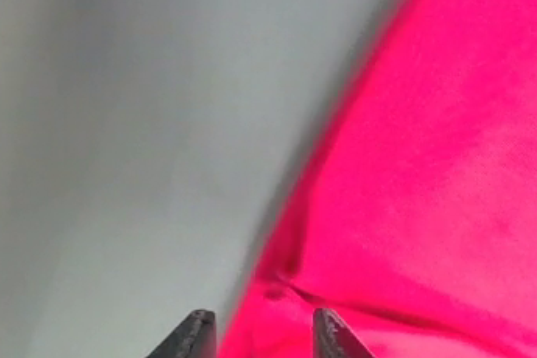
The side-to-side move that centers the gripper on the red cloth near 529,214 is 8.6 centimeters to the right.
